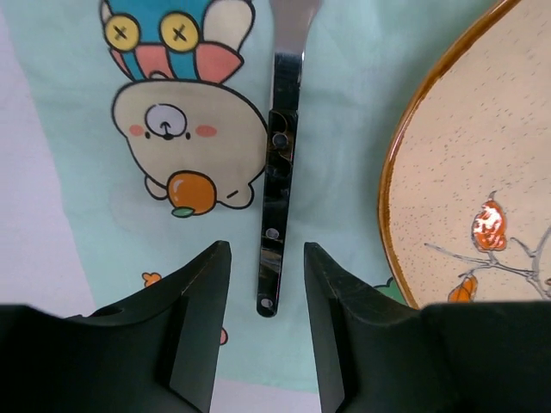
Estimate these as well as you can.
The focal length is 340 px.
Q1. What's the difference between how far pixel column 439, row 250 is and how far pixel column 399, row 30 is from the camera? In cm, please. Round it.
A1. 3

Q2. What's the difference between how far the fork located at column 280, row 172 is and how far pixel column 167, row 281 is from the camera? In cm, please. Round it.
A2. 5

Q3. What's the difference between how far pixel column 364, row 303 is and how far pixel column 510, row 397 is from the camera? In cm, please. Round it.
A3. 5

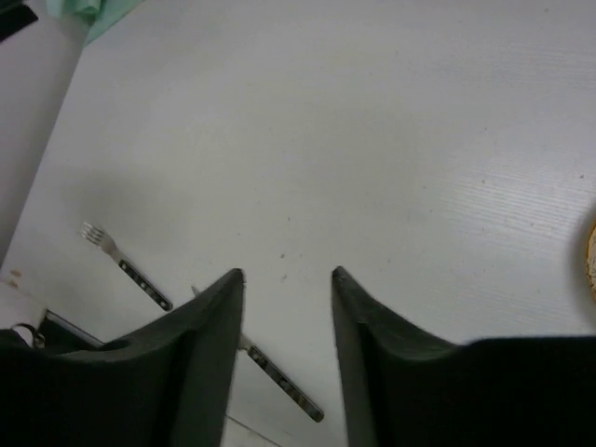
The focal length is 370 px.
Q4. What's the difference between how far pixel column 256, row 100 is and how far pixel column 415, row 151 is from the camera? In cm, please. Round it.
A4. 10

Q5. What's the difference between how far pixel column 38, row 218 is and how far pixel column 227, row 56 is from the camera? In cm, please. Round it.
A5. 10

